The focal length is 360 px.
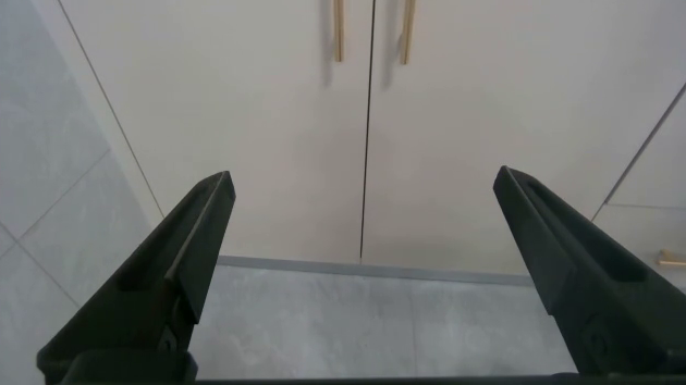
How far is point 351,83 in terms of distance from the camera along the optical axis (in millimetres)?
468

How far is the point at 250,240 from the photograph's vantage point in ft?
2.297

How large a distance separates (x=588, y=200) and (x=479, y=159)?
0.204m

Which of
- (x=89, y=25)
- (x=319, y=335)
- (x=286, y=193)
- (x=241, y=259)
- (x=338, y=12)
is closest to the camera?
(x=338, y=12)

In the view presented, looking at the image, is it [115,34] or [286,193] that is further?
[286,193]

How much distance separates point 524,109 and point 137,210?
0.676 meters

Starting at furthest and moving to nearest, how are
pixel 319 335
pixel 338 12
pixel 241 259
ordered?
pixel 241 259, pixel 319 335, pixel 338 12

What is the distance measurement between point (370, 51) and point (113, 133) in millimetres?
429

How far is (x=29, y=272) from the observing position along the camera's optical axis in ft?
1.478

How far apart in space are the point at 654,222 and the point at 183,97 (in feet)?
2.623

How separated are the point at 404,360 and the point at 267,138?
1.640 ft

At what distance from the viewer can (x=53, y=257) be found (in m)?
0.485

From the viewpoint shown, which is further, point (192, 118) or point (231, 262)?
point (231, 262)

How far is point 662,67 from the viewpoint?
1.372ft

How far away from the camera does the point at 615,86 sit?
0.438 m

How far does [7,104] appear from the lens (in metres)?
0.412

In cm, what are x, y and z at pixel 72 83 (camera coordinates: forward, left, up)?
(49.6, 39.3, 15.9)

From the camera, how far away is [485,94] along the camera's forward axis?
1.515 feet

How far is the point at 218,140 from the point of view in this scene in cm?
54.8

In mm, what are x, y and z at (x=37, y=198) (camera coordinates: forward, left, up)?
(456, 411, -8)

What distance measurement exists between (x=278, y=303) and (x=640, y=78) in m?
0.732

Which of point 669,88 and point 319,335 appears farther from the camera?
point 319,335

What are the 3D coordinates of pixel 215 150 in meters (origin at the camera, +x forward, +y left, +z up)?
(0.561, 0.207, 0.067)
